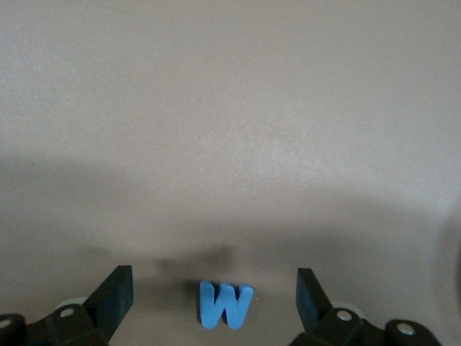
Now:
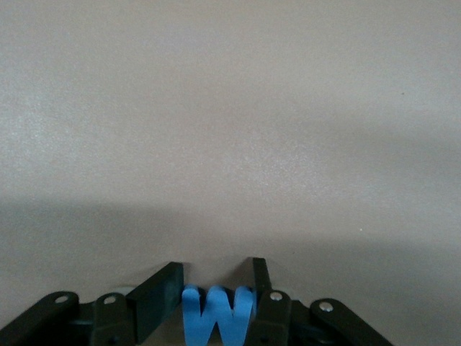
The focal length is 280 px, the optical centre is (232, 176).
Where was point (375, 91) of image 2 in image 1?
[352, 145]
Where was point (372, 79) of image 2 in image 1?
[351, 136]
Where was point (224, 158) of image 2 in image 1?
[237, 187]
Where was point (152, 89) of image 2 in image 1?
[187, 126]
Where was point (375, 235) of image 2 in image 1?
[336, 252]
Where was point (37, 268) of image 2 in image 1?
[86, 261]
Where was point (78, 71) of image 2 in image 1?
[129, 106]
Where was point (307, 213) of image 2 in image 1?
[291, 232]
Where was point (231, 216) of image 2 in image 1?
[237, 231]
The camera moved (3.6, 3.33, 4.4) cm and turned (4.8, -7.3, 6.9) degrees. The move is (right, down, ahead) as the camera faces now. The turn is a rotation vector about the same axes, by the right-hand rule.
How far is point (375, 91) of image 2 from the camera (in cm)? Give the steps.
In image 1: (352, 145)
Lens distortion: small
With the camera's turn undone = (352, 145) rotated by (-4.8, 7.3, -6.9) degrees = (392, 150)
Disparity in y = 150 − 91 = 59 px
Pixels from centre = 150 − 176 = -26 px
Depth = (focal length × move down − pixels from centre × move ahead) ÷ disparity = (280 × 3.33 − (-26) × 4.4) ÷ 59 = (932.4 − (-114.4)) ÷ 59 = 1046.8 ÷ 59 = 17.7 cm
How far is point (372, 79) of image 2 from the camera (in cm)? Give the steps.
In image 1: (351, 136)
Lens distortion: small
With the camera's turn undone = (351, 136) rotated by (-4.8, 7.3, -6.9) degrees = (389, 141)
Disparity in y = 141 − 79 = 62 px
Pixels from centre = 141 − 176 = -35 px
Depth = (focal length × move down − pixels from centre × move ahead) ÷ disparity = (280 × 3.33 − (-35) × 4.4) ÷ 62 = (932.4 − (-154)) ÷ 62 = 1086.4 ÷ 62 = 17.5 cm
